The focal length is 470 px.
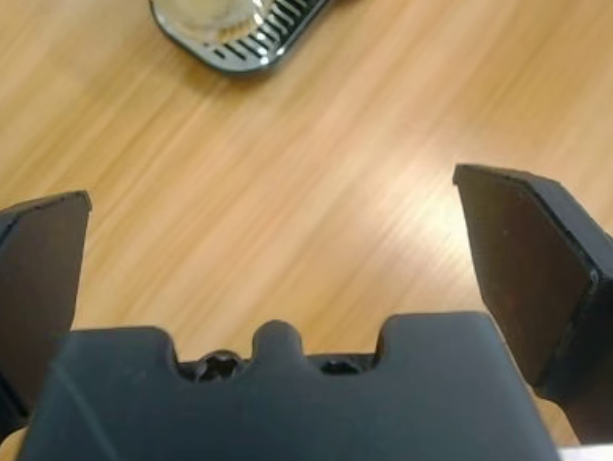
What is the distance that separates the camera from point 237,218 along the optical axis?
9.99 inches

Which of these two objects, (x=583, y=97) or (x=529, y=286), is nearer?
(x=529, y=286)

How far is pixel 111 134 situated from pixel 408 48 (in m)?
0.176

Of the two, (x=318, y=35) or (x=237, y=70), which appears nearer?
(x=237, y=70)

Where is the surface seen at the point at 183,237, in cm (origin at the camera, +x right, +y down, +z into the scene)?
(-6.6, 0.4, 25.1)

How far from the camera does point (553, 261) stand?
0.281 ft

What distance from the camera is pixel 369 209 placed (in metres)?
0.259

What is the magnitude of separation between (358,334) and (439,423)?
0.203m

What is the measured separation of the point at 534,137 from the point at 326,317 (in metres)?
0.154

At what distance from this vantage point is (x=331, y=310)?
24.9cm

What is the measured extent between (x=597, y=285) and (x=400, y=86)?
0.215 m

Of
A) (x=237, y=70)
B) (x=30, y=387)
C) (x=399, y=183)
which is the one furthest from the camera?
(x=399, y=183)

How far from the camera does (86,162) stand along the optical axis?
0.832 ft

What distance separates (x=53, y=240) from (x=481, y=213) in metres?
0.095

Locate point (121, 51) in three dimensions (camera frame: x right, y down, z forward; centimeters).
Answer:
(-10.6, -10.3, 26.4)

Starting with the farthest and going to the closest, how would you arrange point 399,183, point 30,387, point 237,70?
point 399,183, point 237,70, point 30,387

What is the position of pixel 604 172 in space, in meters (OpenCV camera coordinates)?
(0.165, -0.032, 0.269)

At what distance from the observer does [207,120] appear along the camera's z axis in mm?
261

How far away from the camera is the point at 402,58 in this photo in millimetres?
273

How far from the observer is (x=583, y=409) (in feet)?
0.279

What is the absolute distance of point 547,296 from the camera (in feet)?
0.287

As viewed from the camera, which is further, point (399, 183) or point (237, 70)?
point (399, 183)

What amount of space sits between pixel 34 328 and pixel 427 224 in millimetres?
209
